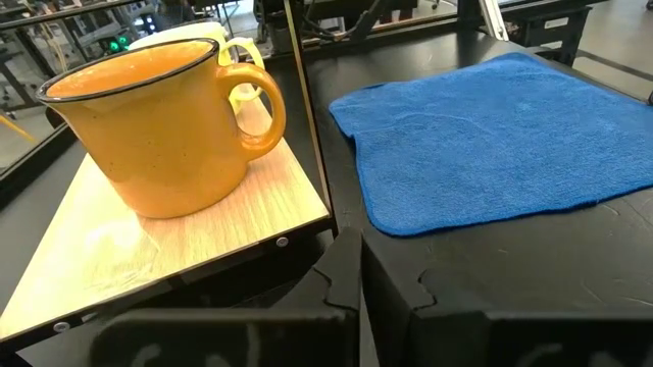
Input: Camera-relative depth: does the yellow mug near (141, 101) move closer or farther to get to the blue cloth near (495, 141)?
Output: Farther.
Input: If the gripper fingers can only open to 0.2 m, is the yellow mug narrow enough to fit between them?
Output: Yes.
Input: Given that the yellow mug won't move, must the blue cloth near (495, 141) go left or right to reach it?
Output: Left.
